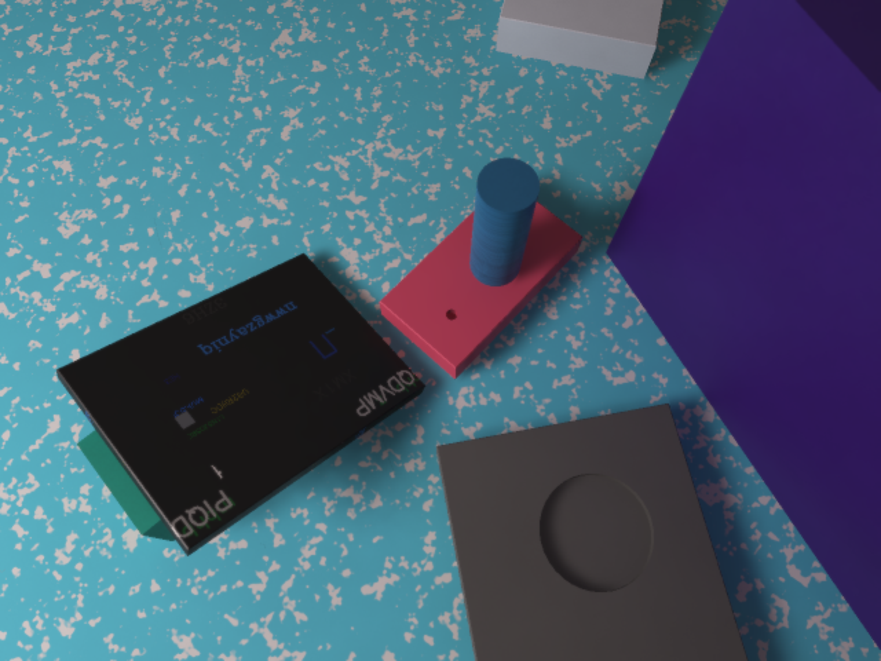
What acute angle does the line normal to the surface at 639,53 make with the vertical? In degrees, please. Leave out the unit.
90
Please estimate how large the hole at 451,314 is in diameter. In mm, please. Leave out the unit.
5
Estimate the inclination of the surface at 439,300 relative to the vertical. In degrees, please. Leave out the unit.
90
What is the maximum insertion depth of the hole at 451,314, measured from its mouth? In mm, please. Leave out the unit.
4
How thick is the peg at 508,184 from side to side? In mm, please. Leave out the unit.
22
